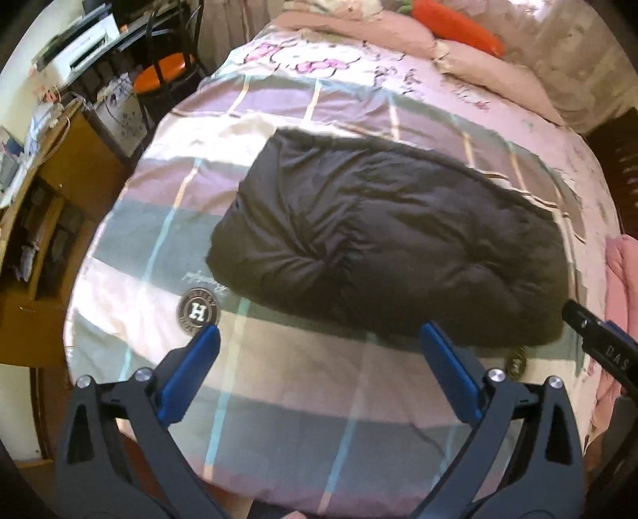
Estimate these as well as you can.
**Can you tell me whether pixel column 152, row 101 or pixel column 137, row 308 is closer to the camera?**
pixel column 137, row 308

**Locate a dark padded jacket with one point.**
column 382, row 243

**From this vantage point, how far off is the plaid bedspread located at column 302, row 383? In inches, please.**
13.6

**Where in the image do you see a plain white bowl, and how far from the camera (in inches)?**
not visible

